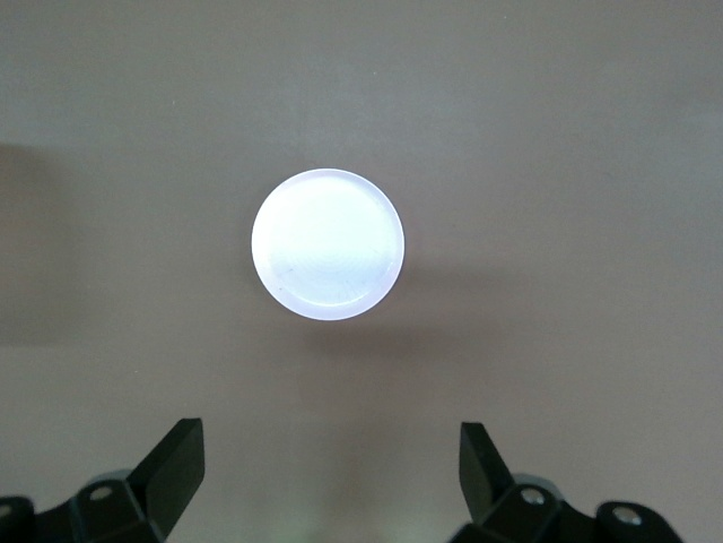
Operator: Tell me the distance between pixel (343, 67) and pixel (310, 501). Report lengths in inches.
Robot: Looks like 23 in.
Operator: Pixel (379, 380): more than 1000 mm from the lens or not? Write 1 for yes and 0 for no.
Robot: 0
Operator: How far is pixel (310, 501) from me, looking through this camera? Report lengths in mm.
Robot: Looks like 617 mm.
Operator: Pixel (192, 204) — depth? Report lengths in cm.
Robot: Close to 54 cm.
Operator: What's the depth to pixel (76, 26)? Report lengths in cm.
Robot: It's 50 cm away.
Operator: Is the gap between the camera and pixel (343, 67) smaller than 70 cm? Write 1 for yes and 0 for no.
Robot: 1
